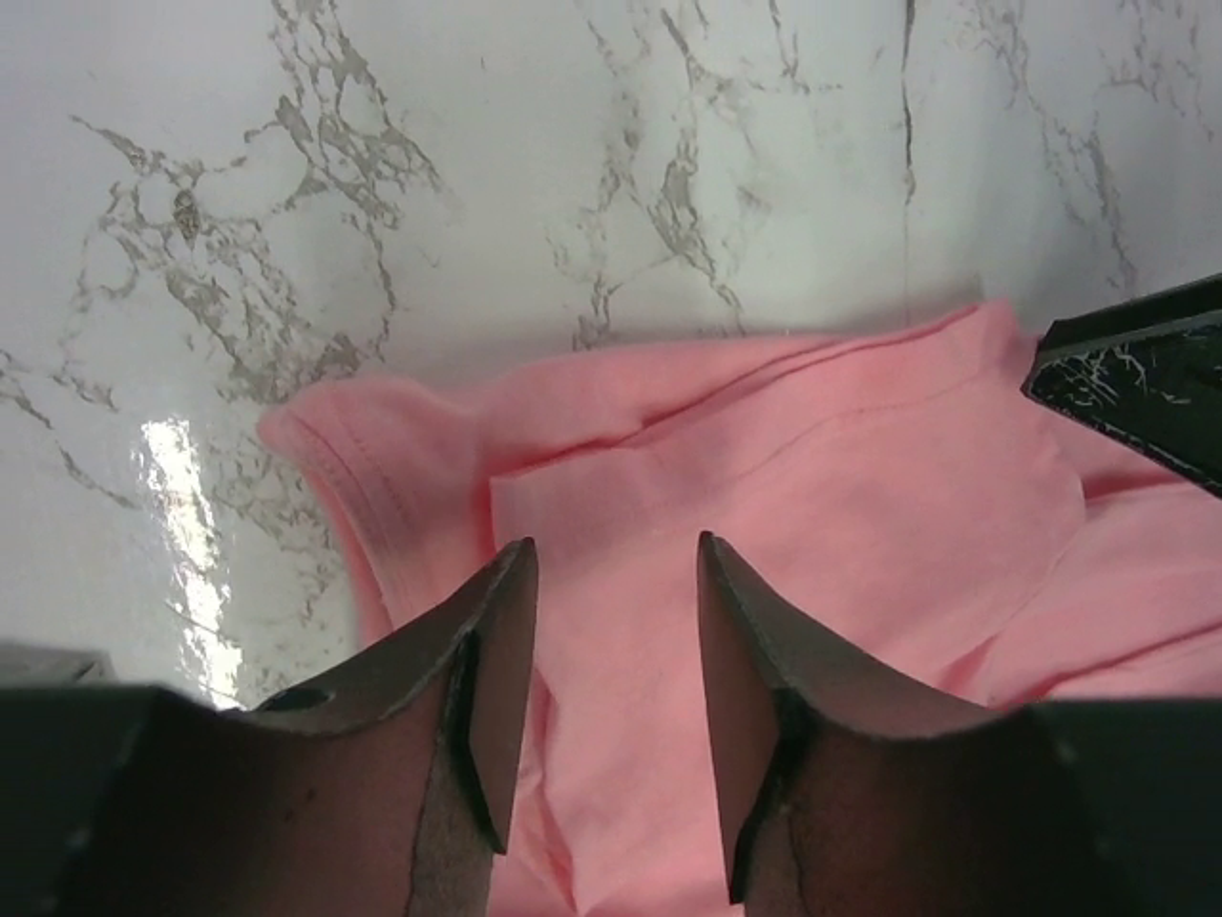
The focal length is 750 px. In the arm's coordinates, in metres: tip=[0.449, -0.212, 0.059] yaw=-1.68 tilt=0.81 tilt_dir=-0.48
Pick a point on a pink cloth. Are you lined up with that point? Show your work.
Pink cloth: at (1012, 558)
Going straight down, the gripper lands at: (584, 533)
Gap right in the picture ≈ 0.142 m
Gap up in the picture ≈ -0.024 m
Picture right, in the arm's axes = (cos(yaw), sin(yaw)) = (cos(-1.68), sin(-1.68)) = (-0.109, -0.994)
Picture up, in the arm's axes = (-sin(yaw), cos(yaw)) = (0.994, -0.109)
Move = gap right × picture right + gap up × picture up = 0.142 × (-0.109, -0.994) + (-0.024) × (0.994, -0.109) = (-0.039, -0.139) m
New position = tip + move = (0.449, -0.212) + (-0.039, -0.139) = (0.410, -0.351) m
Length of the move = √((-0.039)² + (-0.139)²) = 0.144 m
Lined up (within 0.02 m)? 0.144 ≥ 0.02, so no
